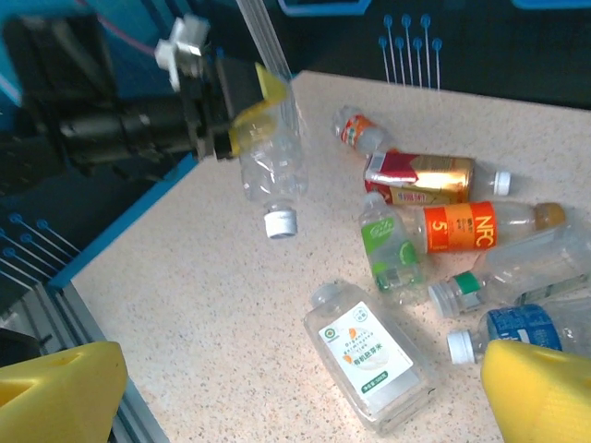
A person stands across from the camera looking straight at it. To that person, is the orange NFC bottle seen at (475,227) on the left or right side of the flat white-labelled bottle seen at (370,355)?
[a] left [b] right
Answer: [a] left
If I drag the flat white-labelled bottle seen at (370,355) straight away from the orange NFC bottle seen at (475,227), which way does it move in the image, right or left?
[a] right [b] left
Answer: [b] left
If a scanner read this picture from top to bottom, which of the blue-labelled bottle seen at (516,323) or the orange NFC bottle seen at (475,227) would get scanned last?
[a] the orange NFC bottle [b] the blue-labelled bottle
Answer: [b] the blue-labelled bottle
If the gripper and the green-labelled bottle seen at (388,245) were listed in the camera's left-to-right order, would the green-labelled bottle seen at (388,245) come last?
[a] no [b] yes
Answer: [b] yes
